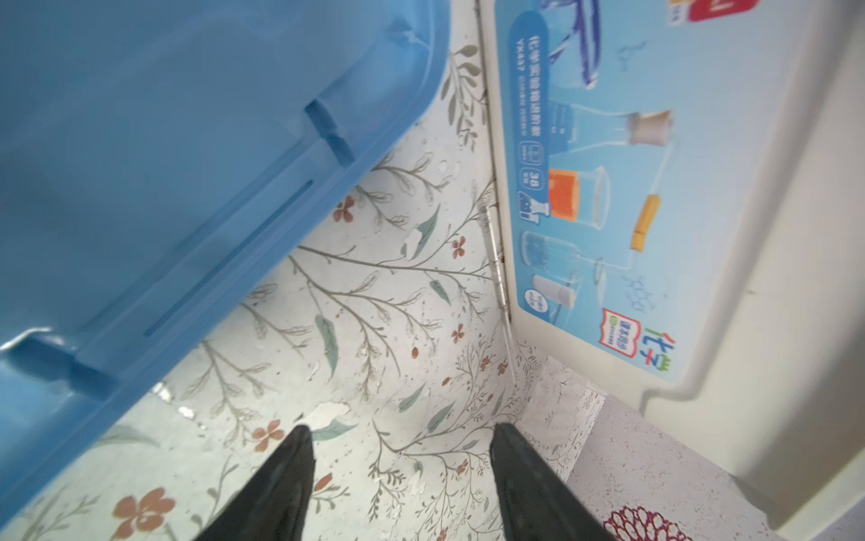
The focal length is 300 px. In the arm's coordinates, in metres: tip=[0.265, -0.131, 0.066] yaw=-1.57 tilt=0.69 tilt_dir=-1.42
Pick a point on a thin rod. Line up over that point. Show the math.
Thin rod: at (495, 262)
Going straight down, the gripper lands at: (312, 341)
Offset right in the picture: about 0.143 m
Offset up in the picture: about 0.003 m
Picture right, in the arm's axes = (cos(yaw), sin(yaw)) = (cos(-1.57), sin(-1.57)) = (0.001, -1.000)
Picture up, in the arm's axes = (-sin(yaw), cos(yaw)) = (1.000, 0.001)
Move = offset right * picture right + offset up * picture up = 0.143 * (0.001, -1.000) + 0.003 * (1.000, 0.001) = (0.003, -0.143) m
Goal = tip + move = (0.265, -0.131) + (0.003, -0.143) = (0.268, -0.274) m
Distance to move = sqrt(0.003^2 + (-0.143)^2) = 0.143 m
Lined up to begin with (within 0.02 m)? 0.143 >= 0.02, so no
